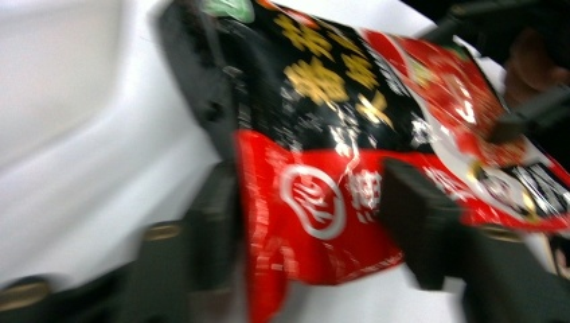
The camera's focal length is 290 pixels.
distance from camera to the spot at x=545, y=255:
17.5 cm
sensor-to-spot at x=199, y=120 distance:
12.3 cm
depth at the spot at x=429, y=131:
13.4 cm
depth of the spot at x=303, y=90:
9.9 cm
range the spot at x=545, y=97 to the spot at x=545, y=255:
9.4 cm
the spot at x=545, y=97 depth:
15.7 cm
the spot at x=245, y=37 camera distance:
10.1 cm
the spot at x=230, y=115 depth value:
9.0 cm
